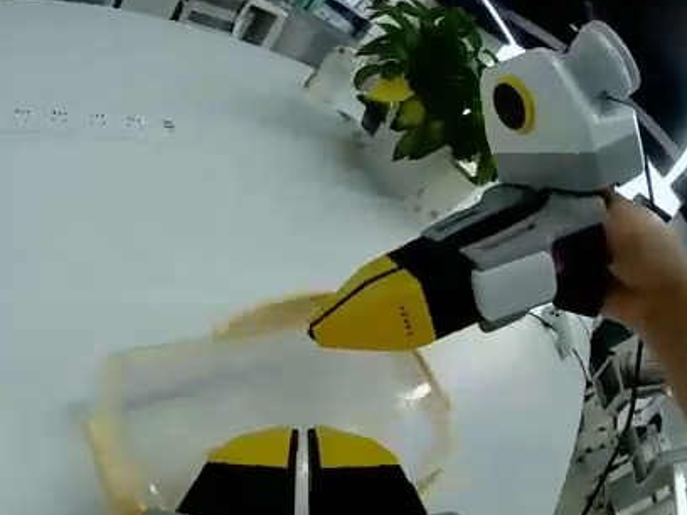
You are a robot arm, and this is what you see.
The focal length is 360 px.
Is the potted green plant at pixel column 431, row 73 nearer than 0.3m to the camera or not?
no
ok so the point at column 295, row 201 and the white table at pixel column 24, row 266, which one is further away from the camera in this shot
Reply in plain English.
Checking the point at column 295, row 201 against the white table at pixel column 24, row 266, the farther from the camera turns out to be the point at column 295, row 201.
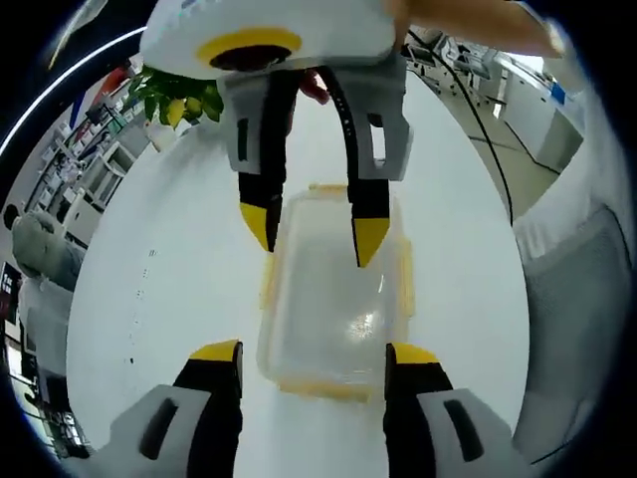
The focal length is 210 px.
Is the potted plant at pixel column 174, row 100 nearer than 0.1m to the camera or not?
no
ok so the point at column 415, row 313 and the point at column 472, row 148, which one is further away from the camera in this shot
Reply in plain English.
Checking the point at column 415, row 313 against the point at column 472, row 148, the farther from the camera turns out to be the point at column 472, row 148.
